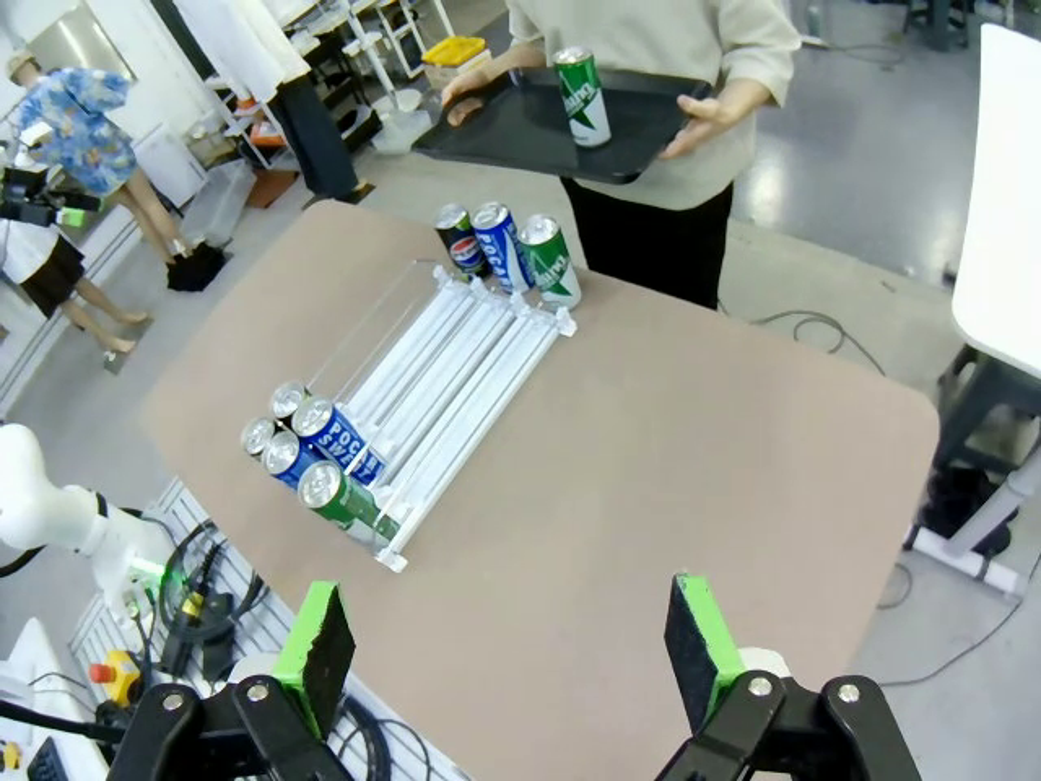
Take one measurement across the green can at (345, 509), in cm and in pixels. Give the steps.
Actual size ≈ 4.9 cm
Endpoints: (333, 523), (364, 487)
Apparent size = √((364 - 333)² + (523 - 487)²) = 48 px
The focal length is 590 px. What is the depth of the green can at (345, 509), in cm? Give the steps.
Distance = focal length · actual size / apparent size = 590 · 4.9 / 48 = 60.2 cm
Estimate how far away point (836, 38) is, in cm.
248.0
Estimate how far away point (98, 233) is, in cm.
331.9
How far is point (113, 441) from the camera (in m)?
2.420
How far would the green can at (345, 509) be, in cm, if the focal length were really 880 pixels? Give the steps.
Distance = focal length · actual size / apparent size = 880 · 4.9 / 48 = 89.8 cm
